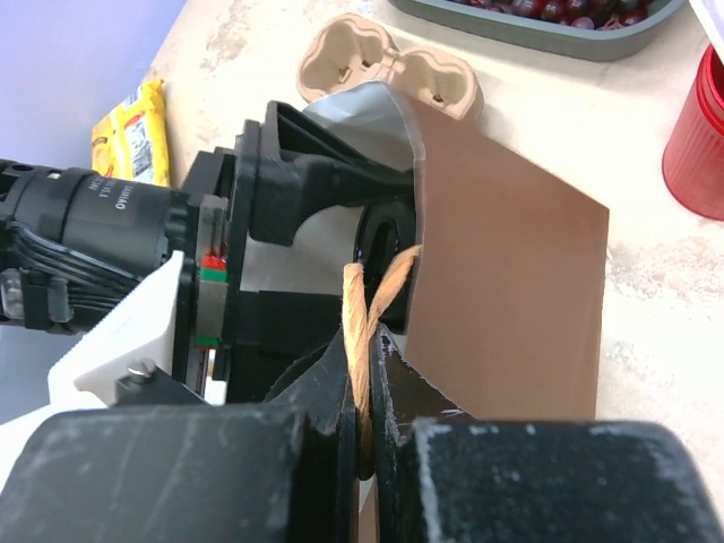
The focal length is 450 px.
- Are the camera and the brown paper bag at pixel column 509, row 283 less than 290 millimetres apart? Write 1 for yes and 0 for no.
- 1
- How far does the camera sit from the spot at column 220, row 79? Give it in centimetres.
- 66.1 centimetres.
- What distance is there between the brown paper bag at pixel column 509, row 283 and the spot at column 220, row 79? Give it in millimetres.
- 620 millimetres.
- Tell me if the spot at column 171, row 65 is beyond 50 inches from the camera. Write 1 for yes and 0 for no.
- 0
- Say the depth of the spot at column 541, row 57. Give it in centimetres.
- 45.7 centimetres.
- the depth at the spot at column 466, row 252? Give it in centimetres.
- 17.7 centimetres.
